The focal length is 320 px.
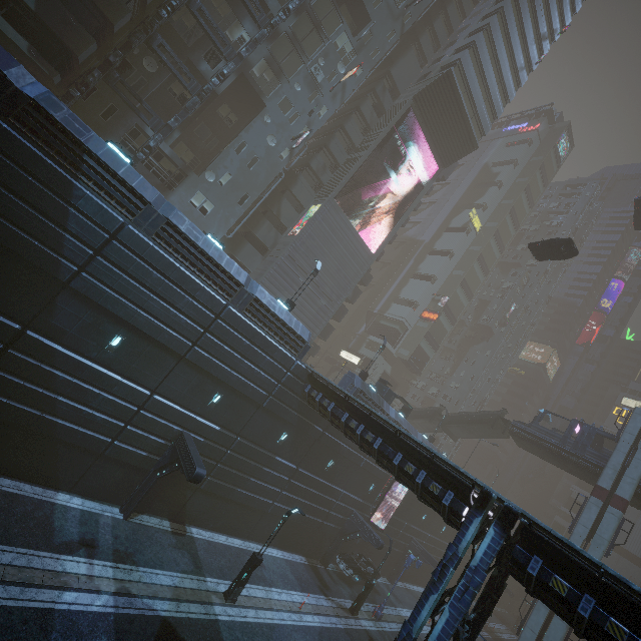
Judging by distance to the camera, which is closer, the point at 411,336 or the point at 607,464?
the point at 607,464

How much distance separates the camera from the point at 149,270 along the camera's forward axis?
15.2 m

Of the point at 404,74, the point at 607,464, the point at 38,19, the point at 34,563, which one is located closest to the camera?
the point at 34,563

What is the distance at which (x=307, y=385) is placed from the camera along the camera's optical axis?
21.5 meters

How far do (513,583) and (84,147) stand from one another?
8669 cm

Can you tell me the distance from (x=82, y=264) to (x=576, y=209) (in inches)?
3622

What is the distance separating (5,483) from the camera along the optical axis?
13828 mm

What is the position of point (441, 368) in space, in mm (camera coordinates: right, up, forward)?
(26571, -10474, 70562)

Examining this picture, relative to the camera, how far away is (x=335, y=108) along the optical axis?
105 ft

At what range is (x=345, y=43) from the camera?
3105 cm

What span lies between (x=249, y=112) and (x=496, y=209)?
51436mm

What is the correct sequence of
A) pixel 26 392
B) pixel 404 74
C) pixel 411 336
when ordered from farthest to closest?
pixel 411 336 → pixel 404 74 → pixel 26 392

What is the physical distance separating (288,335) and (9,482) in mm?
14811

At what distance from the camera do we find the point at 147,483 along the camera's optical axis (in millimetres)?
17141

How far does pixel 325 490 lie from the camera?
25438mm

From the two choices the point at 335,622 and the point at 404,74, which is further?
the point at 404,74

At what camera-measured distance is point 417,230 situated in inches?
2687

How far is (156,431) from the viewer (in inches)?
672

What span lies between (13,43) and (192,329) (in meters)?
19.0

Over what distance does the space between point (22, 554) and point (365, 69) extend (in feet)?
141

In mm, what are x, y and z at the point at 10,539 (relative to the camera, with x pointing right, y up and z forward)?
(-11538, -8146, 11930)

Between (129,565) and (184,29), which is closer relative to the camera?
(129,565)

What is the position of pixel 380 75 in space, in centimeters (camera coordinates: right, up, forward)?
(692, 2844, 3722)
